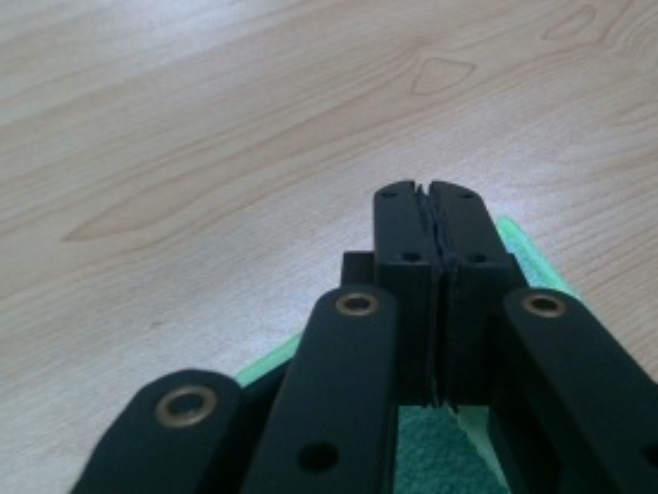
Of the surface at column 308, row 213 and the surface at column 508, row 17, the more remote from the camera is the surface at column 508, row 17.
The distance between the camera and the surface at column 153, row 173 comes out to 6.7 in.
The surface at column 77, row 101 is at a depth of 7.1 in.
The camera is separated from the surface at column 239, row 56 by 7.6 in.
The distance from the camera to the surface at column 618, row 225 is 6.8 in.
